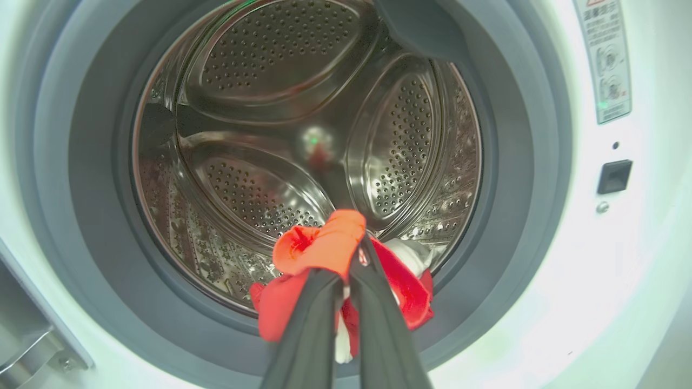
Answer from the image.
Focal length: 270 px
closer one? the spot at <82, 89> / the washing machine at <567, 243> Closer: the spot at <82, 89>
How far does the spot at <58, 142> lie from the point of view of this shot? The camera is 12.7 centimetres from the spot at <58, 142>.
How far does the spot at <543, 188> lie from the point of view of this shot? Around 16.5 centimetres.
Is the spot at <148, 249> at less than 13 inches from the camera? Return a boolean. true
